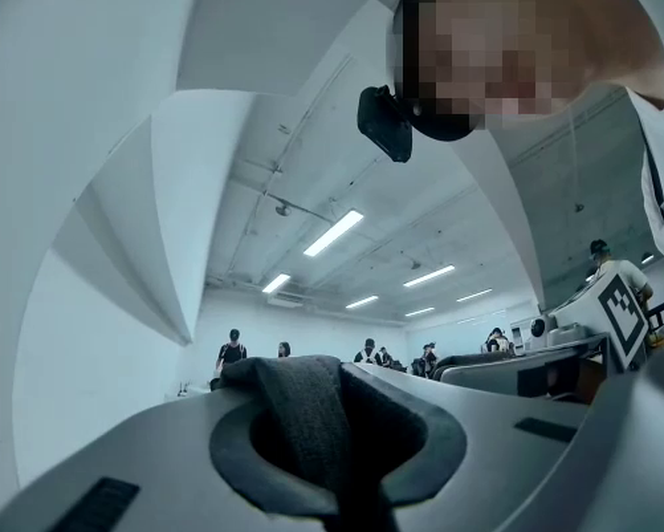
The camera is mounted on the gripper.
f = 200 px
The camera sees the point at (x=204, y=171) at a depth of 0.71 m.
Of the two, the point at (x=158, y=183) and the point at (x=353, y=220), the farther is the point at (x=353, y=220).
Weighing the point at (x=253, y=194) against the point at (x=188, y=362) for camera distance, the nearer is the point at (x=253, y=194).
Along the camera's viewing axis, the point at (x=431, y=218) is 3.44 m out.
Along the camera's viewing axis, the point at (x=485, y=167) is 1.03 m out.
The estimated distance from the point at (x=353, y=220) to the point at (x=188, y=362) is 5.57 m.
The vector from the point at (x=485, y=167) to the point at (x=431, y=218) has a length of 2.57 m.
